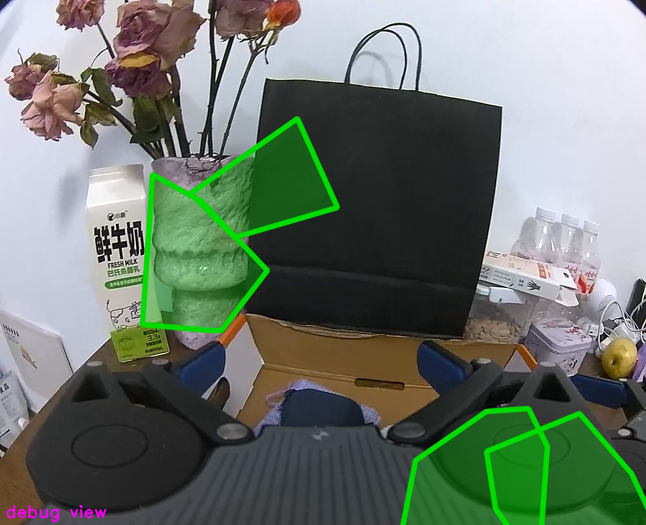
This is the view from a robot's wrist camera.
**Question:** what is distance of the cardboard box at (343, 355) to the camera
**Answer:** 32 centimetres.

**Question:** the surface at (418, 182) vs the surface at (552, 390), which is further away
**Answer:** The surface at (418, 182).

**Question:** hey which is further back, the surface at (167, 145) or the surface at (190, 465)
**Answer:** The surface at (167, 145).

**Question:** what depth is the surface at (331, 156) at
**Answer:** 28 centimetres.

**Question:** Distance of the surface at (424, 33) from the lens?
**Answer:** 31 centimetres.

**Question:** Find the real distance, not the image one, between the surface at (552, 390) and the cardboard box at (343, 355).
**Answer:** 26 centimetres.

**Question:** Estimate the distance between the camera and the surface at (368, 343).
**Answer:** 31 centimetres.

